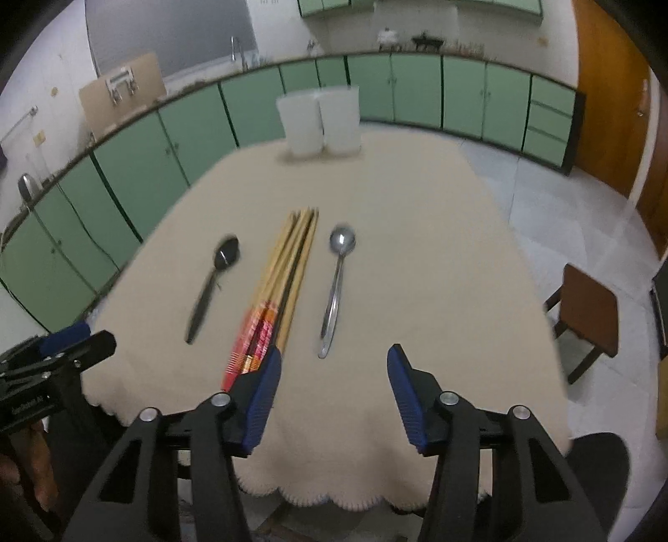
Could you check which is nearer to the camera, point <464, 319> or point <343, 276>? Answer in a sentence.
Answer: Of point <464, 319> and point <343, 276>, the camera is closer to point <464, 319>.
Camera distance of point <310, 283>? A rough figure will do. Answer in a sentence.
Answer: The estimated depth of point <310, 283> from the camera is 25 centimeters.
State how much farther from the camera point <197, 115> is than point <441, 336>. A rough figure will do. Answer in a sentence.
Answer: Point <197, 115> is more remote from the camera than point <441, 336> by 93 centimeters.
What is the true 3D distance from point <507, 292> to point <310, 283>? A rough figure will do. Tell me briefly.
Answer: Straight-line distance, point <507, 292> to point <310, 283>: 19 centimeters.
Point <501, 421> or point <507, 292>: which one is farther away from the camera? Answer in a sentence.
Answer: Ranking point <501, 421> and point <507, 292> by depth, the farther comes out as point <507, 292>.
